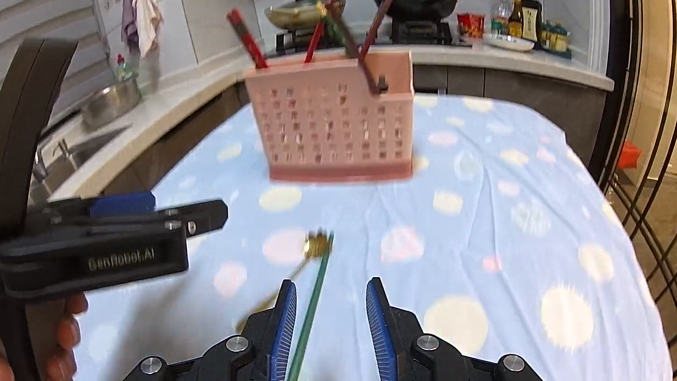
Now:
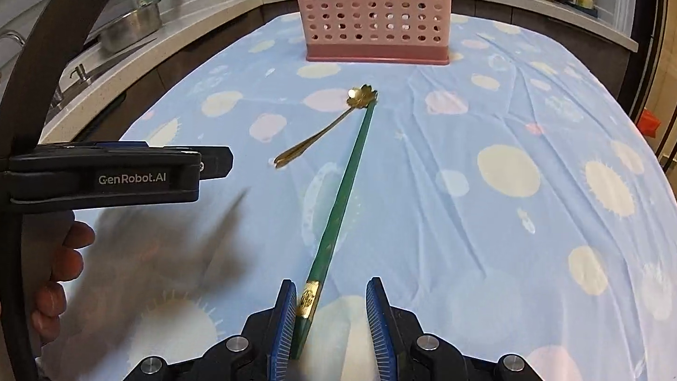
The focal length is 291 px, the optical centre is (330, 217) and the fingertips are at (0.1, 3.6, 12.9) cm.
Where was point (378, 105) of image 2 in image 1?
[334, 253]
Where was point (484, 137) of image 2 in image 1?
[436, 287]
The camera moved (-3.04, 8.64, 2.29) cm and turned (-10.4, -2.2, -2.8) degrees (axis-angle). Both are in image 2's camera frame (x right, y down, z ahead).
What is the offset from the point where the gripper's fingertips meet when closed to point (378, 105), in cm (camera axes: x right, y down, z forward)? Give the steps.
Same point in image 1: (334, 253)
Lens distortion: too large to triangulate
Depth by eye ~ 24.6 cm
Right of the camera ~ 4.3 cm
Down from the camera ~ -10.1 cm
From the fingertips = (right, down, depth) - fingertips = (4.3, -10.1, 24.6) - (0.1, 3.6, 12.9) = (4.2, -13.7, 11.7) cm
If I closed now, would that point be between the fingertips? no
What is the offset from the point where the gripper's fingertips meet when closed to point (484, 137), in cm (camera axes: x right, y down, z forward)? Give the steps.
Same point in image 1: (436, 287)
Lens distortion: too large to triangulate
Depth by eye ~ 20.5 cm
Right of the camera ~ 12.4 cm
Down from the camera ~ -6.5 cm
From the fingertips = (right, down, depth) - fingertips = (12.4, -6.5, 20.5) - (0.1, 3.6, 12.9) = (12.3, -10.1, 7.6) cm
If I closed now, would that point be between the fingertips? no
